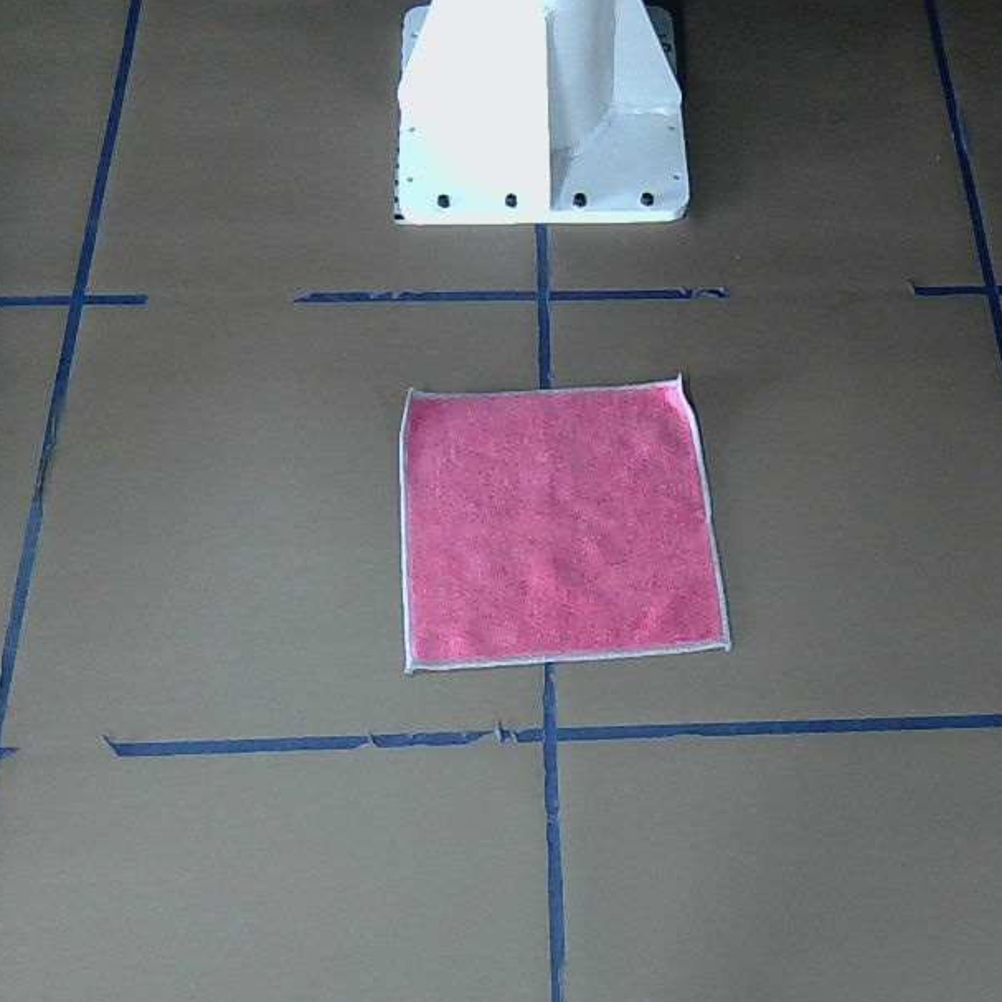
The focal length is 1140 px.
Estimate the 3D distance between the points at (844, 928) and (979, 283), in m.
0.585
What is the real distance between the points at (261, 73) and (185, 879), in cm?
75.6
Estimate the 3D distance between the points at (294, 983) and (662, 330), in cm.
59.4
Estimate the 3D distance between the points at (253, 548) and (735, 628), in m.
0.379
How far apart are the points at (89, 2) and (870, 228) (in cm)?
79.2
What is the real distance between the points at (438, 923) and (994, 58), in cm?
97.6
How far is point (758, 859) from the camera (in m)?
0.806
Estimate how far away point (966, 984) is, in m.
0.775
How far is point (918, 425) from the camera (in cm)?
96.0
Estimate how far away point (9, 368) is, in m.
0.938
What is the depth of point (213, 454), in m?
0.918
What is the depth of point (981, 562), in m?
0.911
